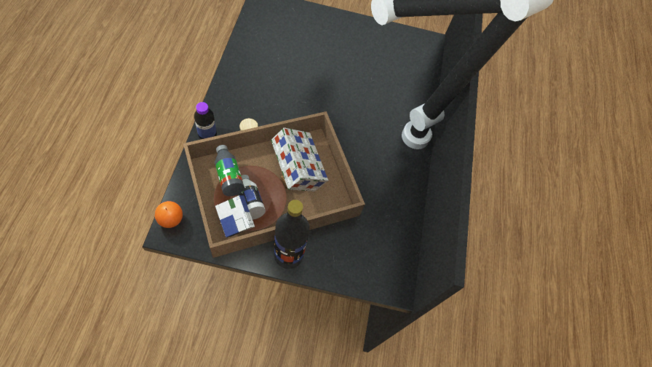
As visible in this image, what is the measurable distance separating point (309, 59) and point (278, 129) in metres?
0.325

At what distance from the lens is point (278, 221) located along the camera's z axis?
102.3cm

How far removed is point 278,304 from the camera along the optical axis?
70.92 inches

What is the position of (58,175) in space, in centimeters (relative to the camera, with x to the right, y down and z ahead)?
(-110.7, -3.2, 193.5)

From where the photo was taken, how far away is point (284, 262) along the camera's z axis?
1.140 meters

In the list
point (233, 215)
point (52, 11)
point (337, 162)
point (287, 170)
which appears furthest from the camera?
point (52, 11)

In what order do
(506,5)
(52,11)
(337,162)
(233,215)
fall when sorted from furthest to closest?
1. (52,11)
2. (337,162)
3. (233,215)
4. (506,5)

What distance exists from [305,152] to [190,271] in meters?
0.855

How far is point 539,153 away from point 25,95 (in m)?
2.402

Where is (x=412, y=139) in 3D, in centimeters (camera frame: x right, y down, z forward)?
(25.1, -12.8, 136.1)

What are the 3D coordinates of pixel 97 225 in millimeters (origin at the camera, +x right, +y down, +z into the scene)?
(-908, 166, 1860)

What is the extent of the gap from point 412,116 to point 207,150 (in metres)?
0.572

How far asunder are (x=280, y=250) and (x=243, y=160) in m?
0.338

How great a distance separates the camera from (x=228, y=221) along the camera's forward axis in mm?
1149

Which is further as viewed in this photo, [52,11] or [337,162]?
[52,11]

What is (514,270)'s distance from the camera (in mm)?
1977

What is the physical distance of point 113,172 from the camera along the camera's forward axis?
1.969m

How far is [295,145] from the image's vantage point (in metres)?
1.232

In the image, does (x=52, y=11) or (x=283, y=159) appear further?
(x=52, y=11)

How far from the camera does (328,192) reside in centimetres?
128.7

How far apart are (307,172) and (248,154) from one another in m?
0.209

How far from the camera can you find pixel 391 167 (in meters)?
1.350

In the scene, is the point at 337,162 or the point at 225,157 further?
the point at 337,162
